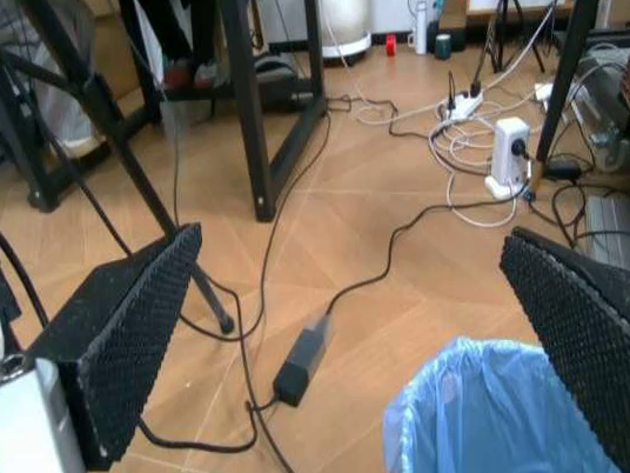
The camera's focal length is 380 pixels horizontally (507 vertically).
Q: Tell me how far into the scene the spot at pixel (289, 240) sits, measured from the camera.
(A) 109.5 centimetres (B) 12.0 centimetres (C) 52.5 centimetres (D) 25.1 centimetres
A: A
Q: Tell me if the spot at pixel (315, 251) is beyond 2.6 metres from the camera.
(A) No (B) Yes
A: A
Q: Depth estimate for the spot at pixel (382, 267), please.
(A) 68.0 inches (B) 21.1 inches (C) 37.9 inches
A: C
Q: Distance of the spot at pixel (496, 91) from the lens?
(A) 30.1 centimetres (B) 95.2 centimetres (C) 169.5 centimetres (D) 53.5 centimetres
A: C
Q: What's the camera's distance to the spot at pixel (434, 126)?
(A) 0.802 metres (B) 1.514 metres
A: B
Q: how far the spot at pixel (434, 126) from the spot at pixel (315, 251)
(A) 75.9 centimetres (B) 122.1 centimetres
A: A
